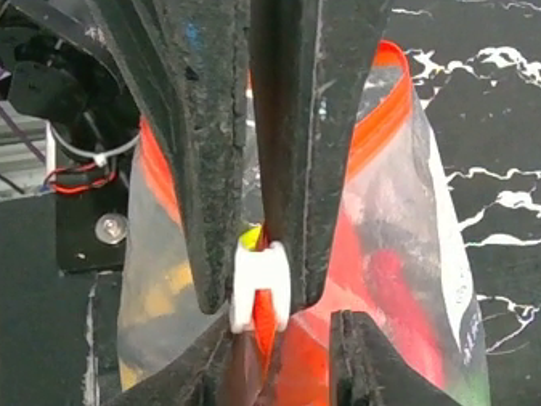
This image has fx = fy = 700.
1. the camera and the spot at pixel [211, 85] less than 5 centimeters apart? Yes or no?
No
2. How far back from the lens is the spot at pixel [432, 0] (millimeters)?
It's about 485 millimeters away.
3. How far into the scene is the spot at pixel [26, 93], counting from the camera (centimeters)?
The camera is 36.4 centimeters from the spot at pixel [26, 93].
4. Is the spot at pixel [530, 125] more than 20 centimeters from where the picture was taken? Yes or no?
Yes
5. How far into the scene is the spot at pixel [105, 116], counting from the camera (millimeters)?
About 402 millimeters.
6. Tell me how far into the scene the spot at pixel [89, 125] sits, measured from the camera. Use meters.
Roughly 0.407 meters.
